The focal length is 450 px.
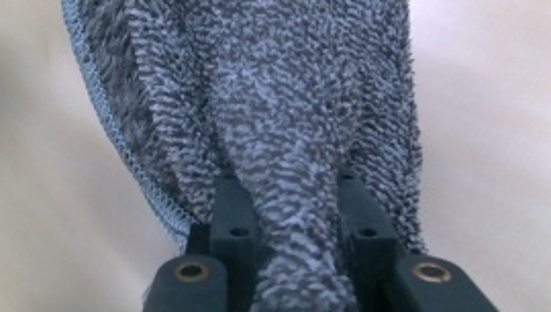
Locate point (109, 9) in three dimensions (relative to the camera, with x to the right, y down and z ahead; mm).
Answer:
(-39, -34, 103)

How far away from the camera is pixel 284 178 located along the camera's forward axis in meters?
0.09

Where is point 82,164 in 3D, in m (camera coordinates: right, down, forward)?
(-0.082, 0.004, 0.182)

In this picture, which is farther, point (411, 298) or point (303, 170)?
point (303, 170)

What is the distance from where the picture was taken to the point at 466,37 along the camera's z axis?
0.22 meters

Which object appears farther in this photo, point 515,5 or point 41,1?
point 41,1

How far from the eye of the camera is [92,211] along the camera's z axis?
169mm

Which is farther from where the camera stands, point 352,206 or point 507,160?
point 507,160

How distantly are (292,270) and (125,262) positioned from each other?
10.0 cm

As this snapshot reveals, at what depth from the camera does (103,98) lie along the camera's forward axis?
0.11 m

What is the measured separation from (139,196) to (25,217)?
46 mm

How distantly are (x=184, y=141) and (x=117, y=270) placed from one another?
8.2 centimetres

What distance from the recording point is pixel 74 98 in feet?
0.67

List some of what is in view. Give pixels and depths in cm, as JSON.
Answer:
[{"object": "cloth", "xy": [264, 54], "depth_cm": 9.8}]

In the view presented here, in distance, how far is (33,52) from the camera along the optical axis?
22.7 cm

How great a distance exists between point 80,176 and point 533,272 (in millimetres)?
171

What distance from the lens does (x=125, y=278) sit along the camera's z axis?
0.15 meters

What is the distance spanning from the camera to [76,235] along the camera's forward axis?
0.16 m
